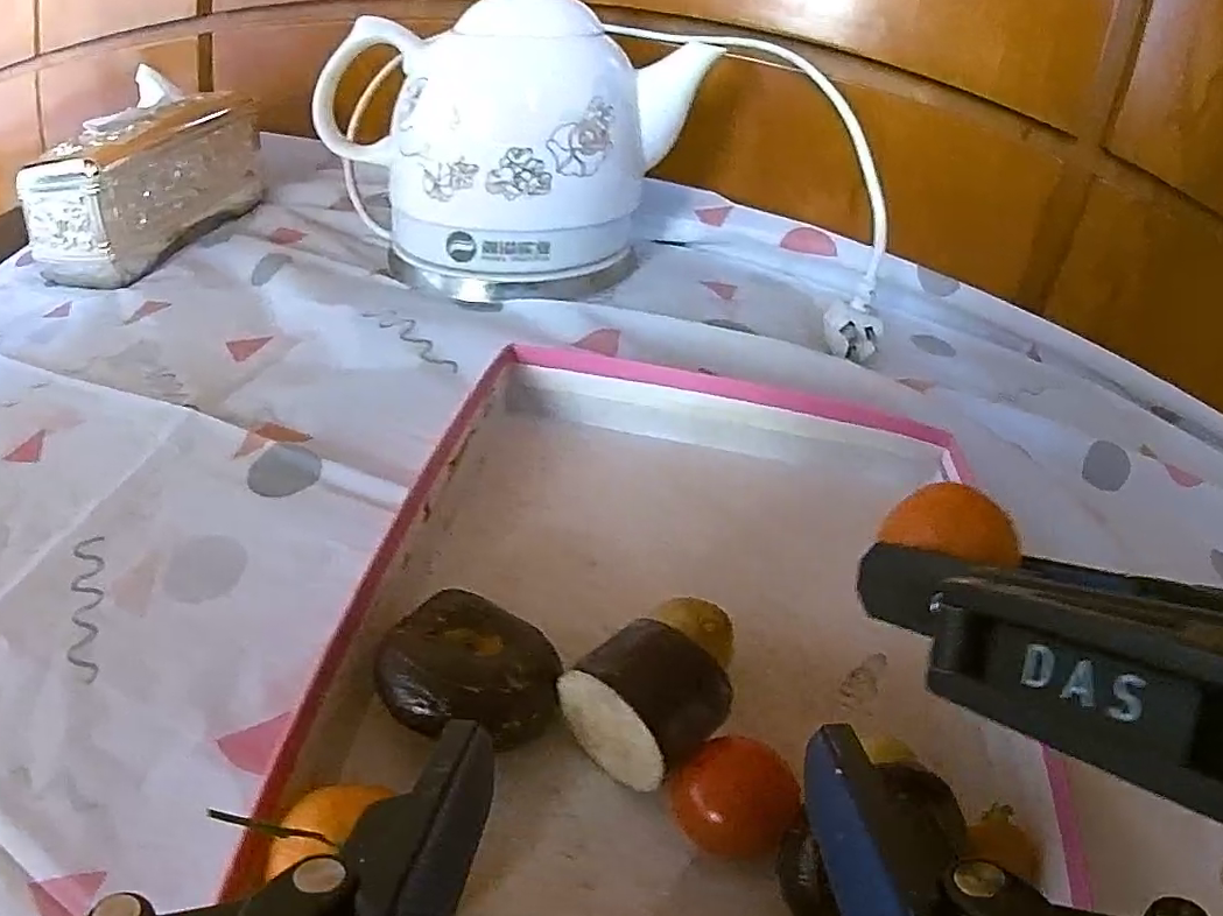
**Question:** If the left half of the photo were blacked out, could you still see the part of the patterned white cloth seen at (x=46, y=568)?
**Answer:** no

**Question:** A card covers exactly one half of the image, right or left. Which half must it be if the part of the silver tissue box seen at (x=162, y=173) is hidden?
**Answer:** left

